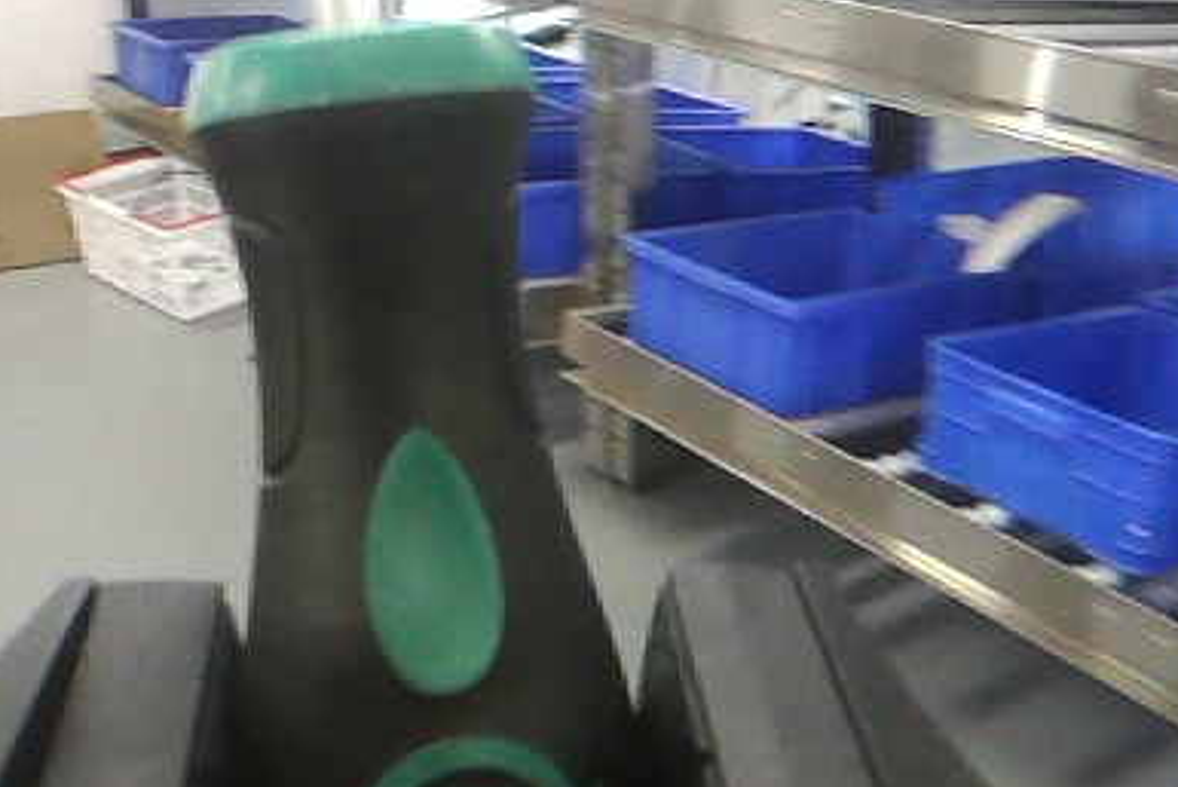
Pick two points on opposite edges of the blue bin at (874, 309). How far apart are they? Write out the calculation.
True size ≈ 51.5 cm
Opposite edges: (631, 326), (1019, 299)
Size in pixels = sqrt((1019 - 631)^2 + (326 - 299)^2) = 389 px
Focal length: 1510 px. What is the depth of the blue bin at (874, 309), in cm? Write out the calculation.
Depth = focal length * true size / size in pixels = 1510 * 51.5 / 389 = 199.9 cm
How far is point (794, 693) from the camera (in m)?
0.10
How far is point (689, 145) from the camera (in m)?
2.78
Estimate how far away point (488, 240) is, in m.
0.11
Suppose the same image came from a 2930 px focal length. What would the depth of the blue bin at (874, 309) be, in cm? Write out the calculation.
Depth = focal length * true size / size in pixels = 2930 * 51.5 / 389 = 387.9 cm
